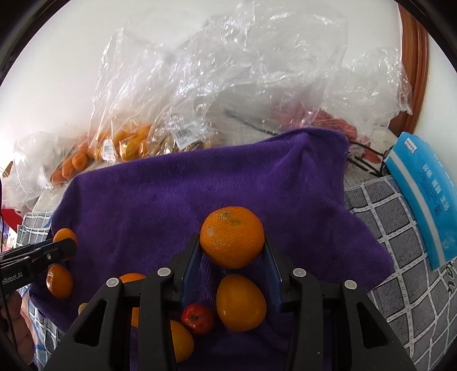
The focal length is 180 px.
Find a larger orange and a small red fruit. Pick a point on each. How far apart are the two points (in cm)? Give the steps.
Larger orange: at (232, 239), depth ≈ 9.7 cm
Small red fruit: at (197, 317), depth ≈ 9.1 cm
Difference in the image plane ≈ 5.8 cm
Depth difference = 9.7 − 9.1 = 0.6 cm
Straight-line distance = √(difference in the image plane² + depth difference²) = √(5.8² + 0.6²) = 5.8 cm
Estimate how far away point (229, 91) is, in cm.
16.6
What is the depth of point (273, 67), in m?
0.132
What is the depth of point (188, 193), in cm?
18.2
